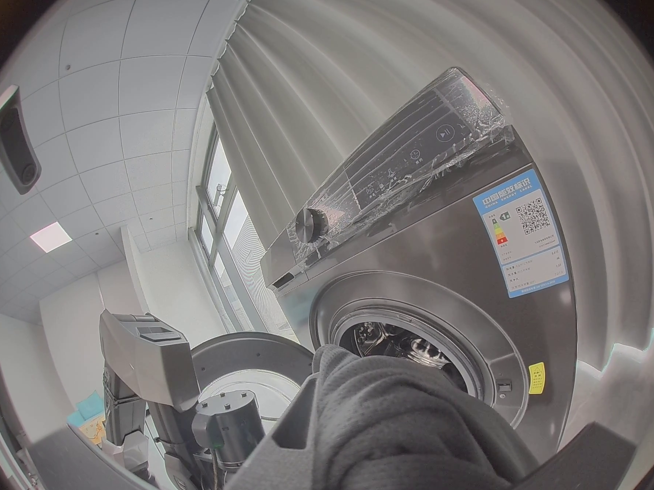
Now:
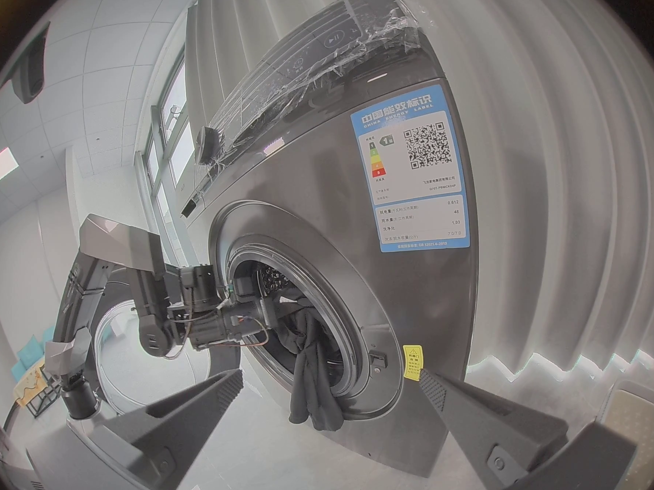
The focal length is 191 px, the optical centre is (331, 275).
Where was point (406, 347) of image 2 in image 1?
[531, 367]
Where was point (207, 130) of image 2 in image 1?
[311, 212]
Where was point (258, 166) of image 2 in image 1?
[383, 242]
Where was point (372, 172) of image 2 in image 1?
[497, 241]
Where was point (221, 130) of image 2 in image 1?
[327, 211]
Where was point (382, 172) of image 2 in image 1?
[505, 240]
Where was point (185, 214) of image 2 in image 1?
[277, 285]
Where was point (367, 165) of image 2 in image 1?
[492, 236]
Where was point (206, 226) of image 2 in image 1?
[308, 295]
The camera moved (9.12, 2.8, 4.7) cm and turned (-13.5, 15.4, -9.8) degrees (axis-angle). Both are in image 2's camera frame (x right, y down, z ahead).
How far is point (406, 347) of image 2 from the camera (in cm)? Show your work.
Same point in image 1: (531, 367)
Lens distortion: too large to triangulate
Estimated depth ≈ 17.6 cm
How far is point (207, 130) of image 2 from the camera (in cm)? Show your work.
Same point in image 1: (311, 212)
Lens distortion: too large to triangulate
Estimated depth ≈ 20.1 cm
